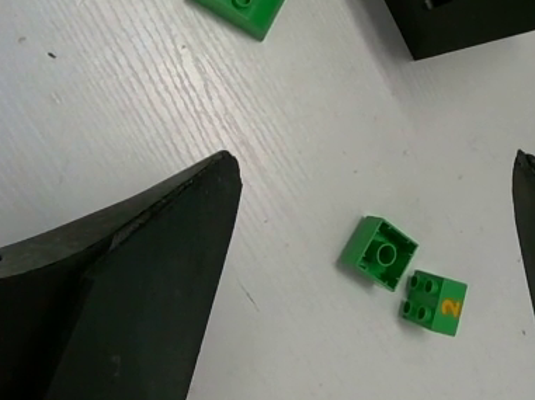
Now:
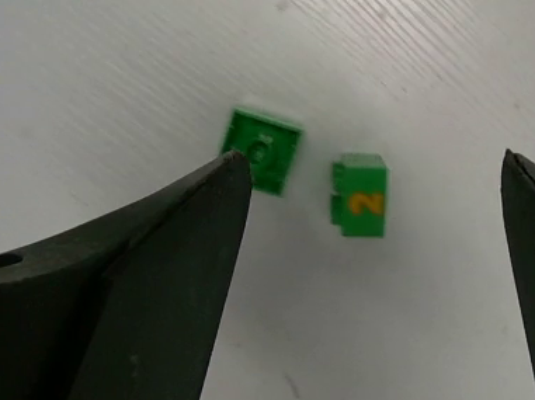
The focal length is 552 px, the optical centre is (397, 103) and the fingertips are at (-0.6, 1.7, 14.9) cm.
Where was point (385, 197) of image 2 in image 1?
[461, 306]
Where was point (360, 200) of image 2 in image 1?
[447, 304]
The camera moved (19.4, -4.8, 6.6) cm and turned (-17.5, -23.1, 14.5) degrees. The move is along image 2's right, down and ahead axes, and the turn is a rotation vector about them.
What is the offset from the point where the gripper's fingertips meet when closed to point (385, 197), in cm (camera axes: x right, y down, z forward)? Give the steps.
In image 1: (461, 306)
Lens distortion: small
Without the rotation = (461, 306) rotated by (17.5, 23.1, -14.5) degrees = (734, 91)
Parallax in x = 734 - 385 = 349 px
Pixels from centre = 734 - 397 = 337 px
Depth = (focal length × move right - pixels from centre × move ahead) / parallax = (552 × 19.4 - 337 × 6.6) / 349 = (10708.8 - 2224.2) / 349 = 8484.6 / 349 = 24.3 cm
Right of the camera = (x - centre x) × depth / focal length = (385 - 397) × 24.3 / 552 = -0.5 cm
Down from the camera = (y - centre y) × depth / focal length = (197 - 103) × 24.3 / 552 = 4.1 cm
Offset = (right, down, depth) - fingertips = (-0.5, 4.1, 24.3) - (-0.6, 1.7, 14.9) = (0.1, 2.4, 9.4) cm
Would the fingertips close on that exact spot? no
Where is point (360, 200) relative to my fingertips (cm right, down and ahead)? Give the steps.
In image 1: (447, 304)
Lens distortion: small
Without the rotation = (447, 304) rotated by (17.5, 23.1, -14.5) degrees = (716, 92)
Parallax in x = 716 - 360 = 356 px
Pixels from centre = 716 - 397 = 319 px
Depth = (focal length × move right - pixels from centre × move ahead) / parallax = (552 × 19.4 - 319 × 6.6) / 356 = (10708.8 - 2105.4) / 356 = 8603.4 / 356 = 24.2 cm
Right of the camera = (x - centre x) × depth / focal length = (360 - 397) × 24.2 / 552 = -1.6 cm
Down from the camera = (y - centre y) × depth / focal length = (200 - 103) × 24.2 / 552 = 4.3 cm
Offset = (right, down, depth) - fingertips = (-1.6, 4.3, 24.2) - (-0.6, 1.7, 14.9) = (-1.0, 2.6, 9.3) cm
Would the fingertips close on that exact spot? no
